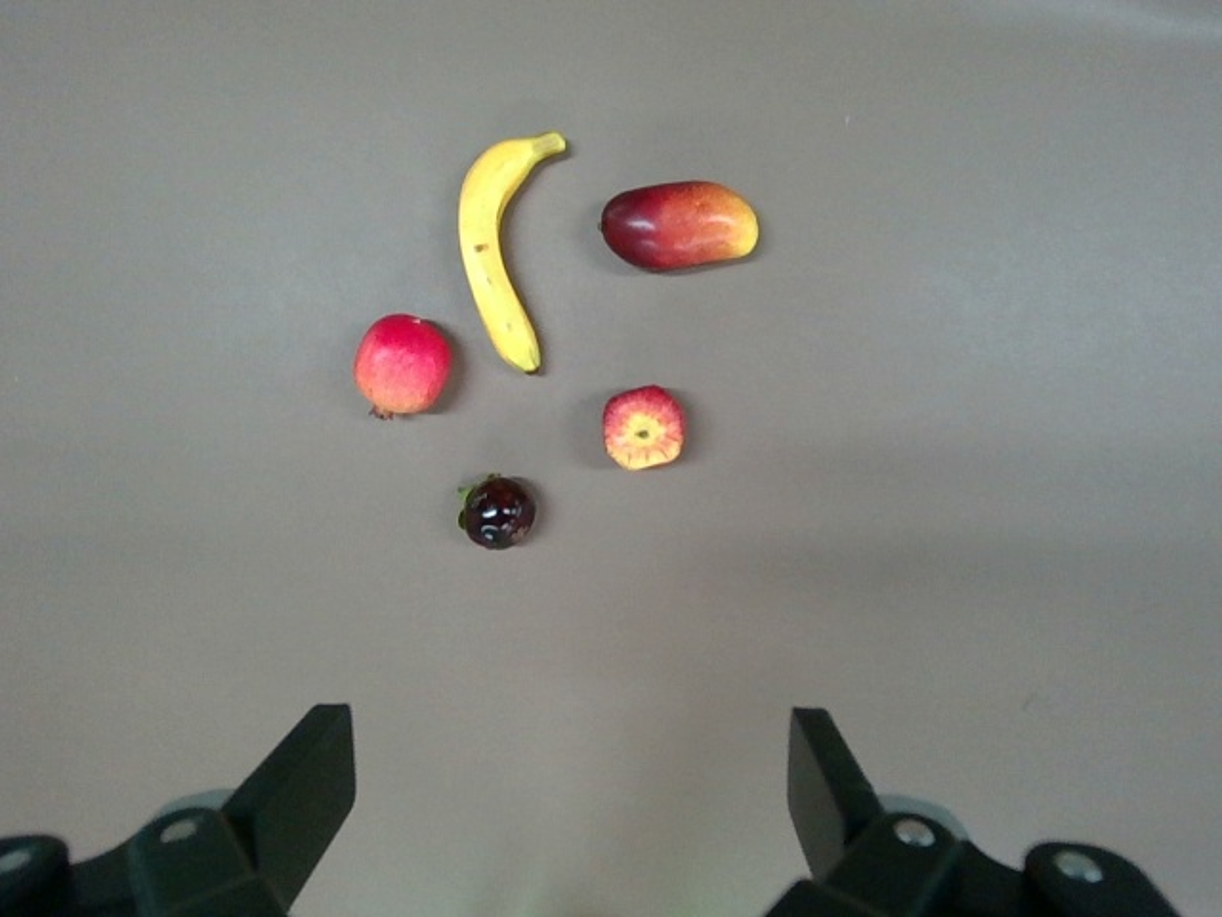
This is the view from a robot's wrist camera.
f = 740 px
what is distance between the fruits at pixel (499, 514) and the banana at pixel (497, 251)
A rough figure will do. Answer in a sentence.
My estimate is 21 cm.
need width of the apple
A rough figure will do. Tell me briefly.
6 cm
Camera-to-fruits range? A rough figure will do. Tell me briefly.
Around 61 cm.
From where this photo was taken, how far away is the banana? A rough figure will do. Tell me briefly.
Approximately 59 cm.
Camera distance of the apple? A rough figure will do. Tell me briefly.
58 cm.
